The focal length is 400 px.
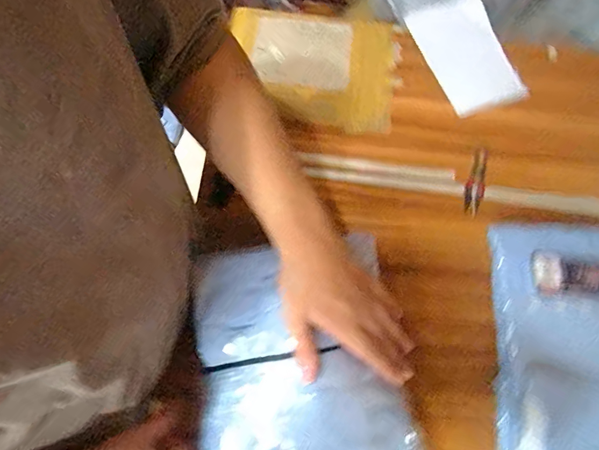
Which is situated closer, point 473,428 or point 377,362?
point 377,362

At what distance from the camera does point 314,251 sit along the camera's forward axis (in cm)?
38.8

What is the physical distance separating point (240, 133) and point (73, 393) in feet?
0.810

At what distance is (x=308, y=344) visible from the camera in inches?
15.59

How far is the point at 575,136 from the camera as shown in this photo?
63.8cm

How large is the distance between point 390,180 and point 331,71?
0.206m

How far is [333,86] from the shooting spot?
0.639 meters

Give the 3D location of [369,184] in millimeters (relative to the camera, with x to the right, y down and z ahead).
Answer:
(100, -58, 580)

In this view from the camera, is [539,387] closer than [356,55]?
Yes

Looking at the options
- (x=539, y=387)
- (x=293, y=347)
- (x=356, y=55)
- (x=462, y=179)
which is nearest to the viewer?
(x=293, y=347)

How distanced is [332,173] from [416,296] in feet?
0.679

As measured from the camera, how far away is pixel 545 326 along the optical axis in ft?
1.543

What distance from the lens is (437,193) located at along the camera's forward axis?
1.896 feet

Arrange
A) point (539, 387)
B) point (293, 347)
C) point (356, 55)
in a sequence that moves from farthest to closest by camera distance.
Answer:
point (356, 55)
point (539, 387)
point (293, 347)

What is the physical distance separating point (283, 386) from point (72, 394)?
18.5 centimetres

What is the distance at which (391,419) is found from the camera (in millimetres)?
389

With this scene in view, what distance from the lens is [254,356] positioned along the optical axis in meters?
0.409

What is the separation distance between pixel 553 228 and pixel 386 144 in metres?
0.251

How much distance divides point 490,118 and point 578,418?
427 mm

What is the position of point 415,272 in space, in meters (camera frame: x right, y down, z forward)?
(0.157, 0.065, 0.543)

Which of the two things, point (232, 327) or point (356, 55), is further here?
point (356, 55)

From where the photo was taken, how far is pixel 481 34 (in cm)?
69.5

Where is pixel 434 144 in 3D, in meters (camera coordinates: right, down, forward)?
(0.204, -0.121, 0.608)
